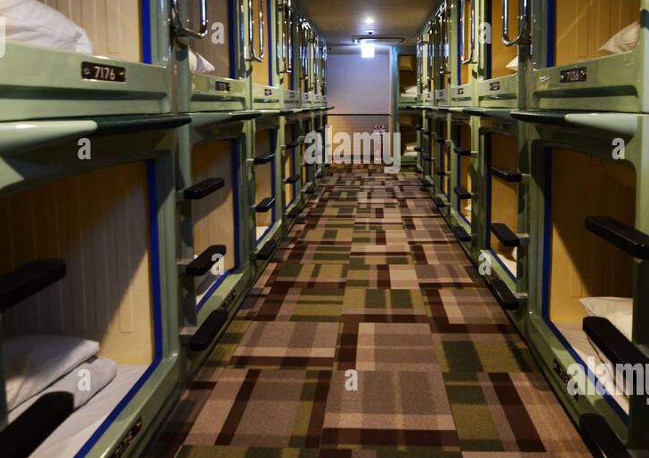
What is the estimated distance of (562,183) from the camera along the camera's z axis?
2.56 m

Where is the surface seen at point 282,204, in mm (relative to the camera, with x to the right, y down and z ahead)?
(-340, -207, 4949)

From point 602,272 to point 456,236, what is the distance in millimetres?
2214

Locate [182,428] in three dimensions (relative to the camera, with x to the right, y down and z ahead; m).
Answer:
(-0.47, 0.67, 2.08)

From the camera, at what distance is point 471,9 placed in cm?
424

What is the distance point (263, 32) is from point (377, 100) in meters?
7.65

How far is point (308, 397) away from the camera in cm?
227

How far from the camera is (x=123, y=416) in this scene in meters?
1.81

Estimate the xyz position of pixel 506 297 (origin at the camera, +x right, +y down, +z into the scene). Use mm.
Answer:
(867, 322, 2814)

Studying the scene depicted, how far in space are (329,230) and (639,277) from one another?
3.82m

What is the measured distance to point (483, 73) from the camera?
3.77m

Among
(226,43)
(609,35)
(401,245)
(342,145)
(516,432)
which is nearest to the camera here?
(516,432)

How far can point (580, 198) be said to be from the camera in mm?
2595

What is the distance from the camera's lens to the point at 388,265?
4.06 metres

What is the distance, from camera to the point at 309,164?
23.9ft

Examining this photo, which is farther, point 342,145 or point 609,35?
point 342,145

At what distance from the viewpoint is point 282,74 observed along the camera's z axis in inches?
201

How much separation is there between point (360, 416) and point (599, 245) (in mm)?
1355

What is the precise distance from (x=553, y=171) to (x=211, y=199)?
6.33 feet

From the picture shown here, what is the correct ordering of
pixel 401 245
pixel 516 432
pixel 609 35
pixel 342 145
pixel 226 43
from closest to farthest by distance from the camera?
pixel 516 432
pixel 609 35
pixel 226 43
pixel 401 245
pixel 342 145

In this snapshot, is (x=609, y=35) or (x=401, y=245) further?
(x=401, y=245)

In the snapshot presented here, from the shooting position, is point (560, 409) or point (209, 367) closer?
point (560, 409)

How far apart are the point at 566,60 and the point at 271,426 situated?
6.31 feet
